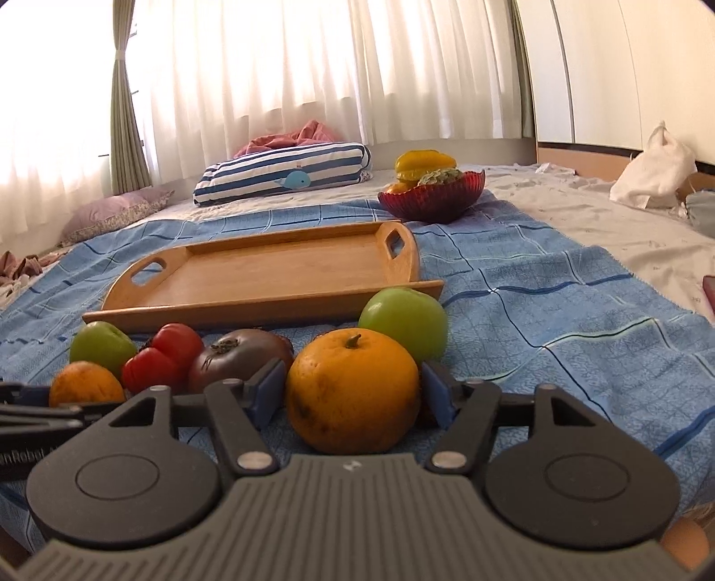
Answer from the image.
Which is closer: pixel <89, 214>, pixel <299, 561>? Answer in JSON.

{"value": "pixel <299, 561>"}

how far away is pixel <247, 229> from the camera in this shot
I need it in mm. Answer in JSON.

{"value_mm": 655}

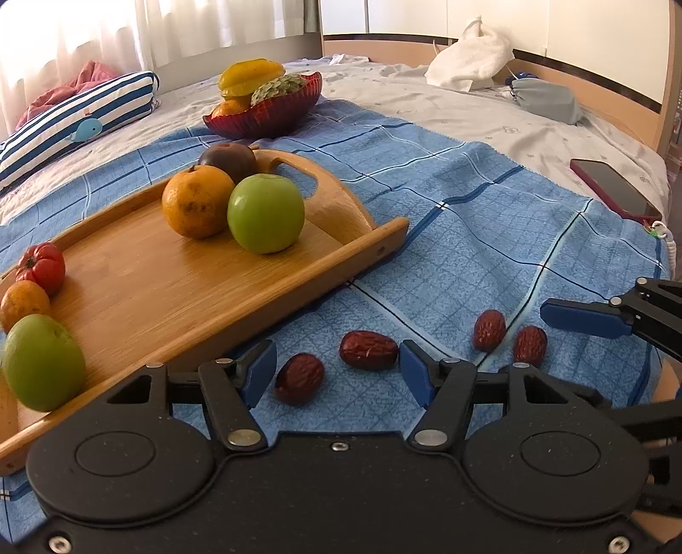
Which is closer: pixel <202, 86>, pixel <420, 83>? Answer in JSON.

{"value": "pixel <420, 83>"}

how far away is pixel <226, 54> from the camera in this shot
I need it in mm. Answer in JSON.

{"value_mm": 1253}

